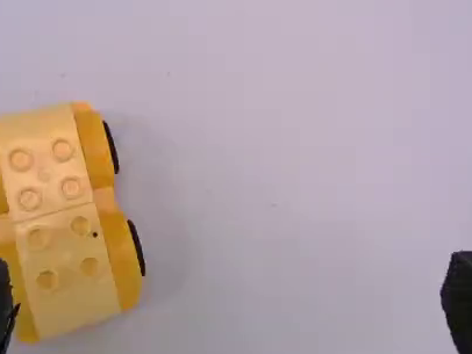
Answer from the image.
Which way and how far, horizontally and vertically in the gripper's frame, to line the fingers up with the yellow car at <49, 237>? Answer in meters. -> 0.069 m left, 0.046 m down
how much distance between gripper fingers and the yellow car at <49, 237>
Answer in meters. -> 0.105 m
